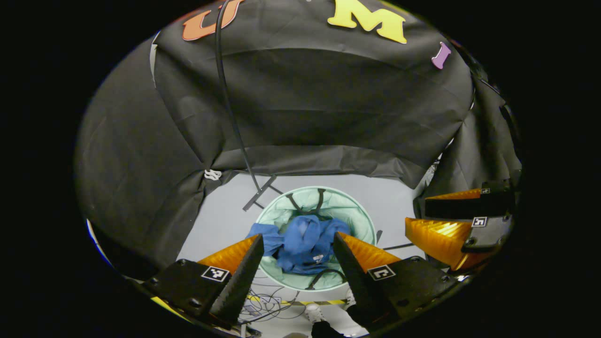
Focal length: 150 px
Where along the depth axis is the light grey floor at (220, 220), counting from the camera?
14.5 inches
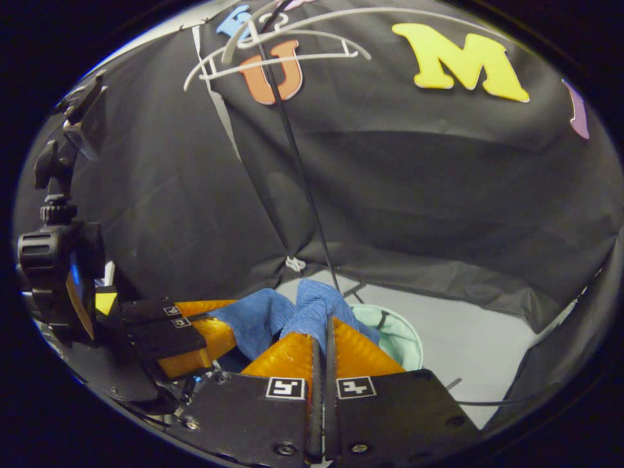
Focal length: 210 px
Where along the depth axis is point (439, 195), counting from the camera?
22.4 inches
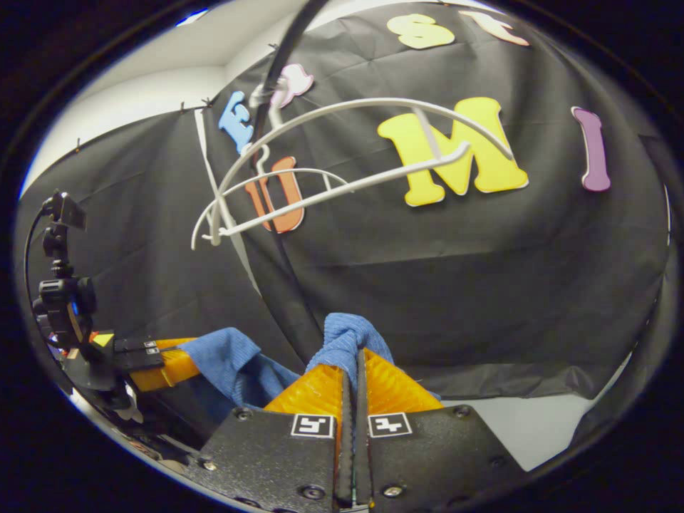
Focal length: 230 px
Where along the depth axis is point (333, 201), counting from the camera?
28.4 inches
